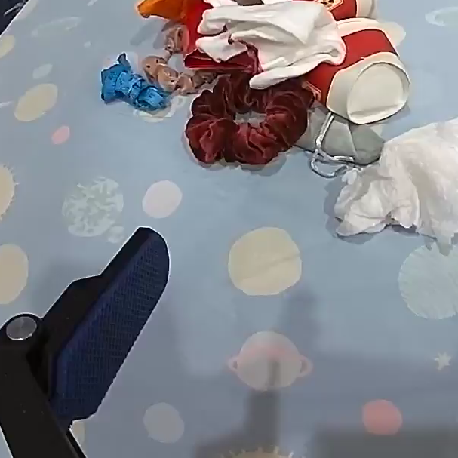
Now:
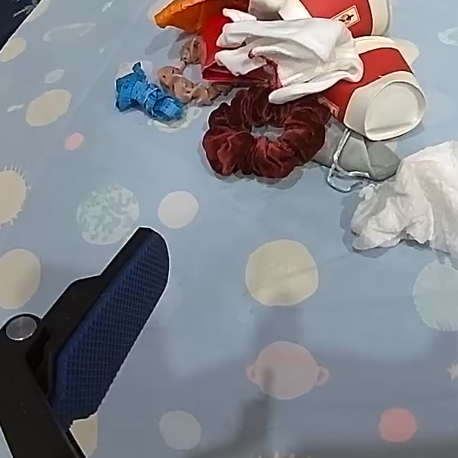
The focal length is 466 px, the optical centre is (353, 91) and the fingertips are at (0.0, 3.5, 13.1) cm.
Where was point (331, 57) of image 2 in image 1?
[311, 40]
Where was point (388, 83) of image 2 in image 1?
[371, 64]
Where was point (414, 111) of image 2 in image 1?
[398, 92]
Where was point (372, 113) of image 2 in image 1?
[354, 96]
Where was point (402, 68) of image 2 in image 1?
[385, 49]
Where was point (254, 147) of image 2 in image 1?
[235, 133]
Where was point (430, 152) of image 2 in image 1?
[415, 134]
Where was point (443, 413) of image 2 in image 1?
[430, 405]
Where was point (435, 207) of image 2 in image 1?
[420, 191]
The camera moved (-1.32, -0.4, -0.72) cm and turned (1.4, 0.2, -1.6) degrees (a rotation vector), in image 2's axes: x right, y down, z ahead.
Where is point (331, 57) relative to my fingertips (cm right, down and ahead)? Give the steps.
Match in image 1: (311, 40)
Lens distortion: small
With the camera's turn undone = (311, 40) rotated by (-1.4, -0.2, 1.6) degrees = (311, 50)
Shift in x = 311 - 331 = -20 px
Pixels from centre = 311 - 353 = -42 px
Depth = (focal length * move right - pixels from centre * move ahead) / shift = (466 * (-1.32) - (-42) * (-0.72)) / (-20) = (-615.12 - 30.24) / (-20) = -645.36 / (-20) = 32.3 cm
Right of the camera = (x - centre x) * depth / focal length = (331 - 353) * 32.3 / 466 = -1.5 cm
Down from the camera = (y - centre y) * depth / focal length = (57 - 91) * 32.3 / 466 = -2.4 cm
Offset = (right, down, depth) - fingertips = (-1.5, -2.4, 32.3) - (0.0, 3.5, 13.1) = (-1.5, -5.9, 19.2) cm
Between the fingers? no
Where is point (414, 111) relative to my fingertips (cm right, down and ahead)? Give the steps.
Match in image 1: (398, 92)
Lens distortion: small
With the camera's turn undone = (398, 92) rotated by (-1.4, -0.2, 1.6) degrees = (396, 105)
Shift in x = 396 - 414 = -18 px
Pixels from centre = 396 - 353 = 43 px
Depth = (focal length * move right - pixels from centre * move ahead) / shift = (466 * (-1.32) - 43 * (-0.72)) / (-18) = (-615.12 - (-30.96)) / (-18) = -584.16 / (-18) = 32.5 cm
Right of the camera = (x - centre x) * depth / focal length = (414 - 353) * 32.5 / 466 = 4.3 cm
Down from the camera = (y - centre y) * depth / focal length = (111 - 91) * 32.5 / 466 = 1.4 cm
Offset = (right, down, depth) - fingertips = (4.3, 1.4, 32.5) - (0.0, 3.5, 13.1) = (4.3, -2.1, 19.4) cm
Between the fingers? no
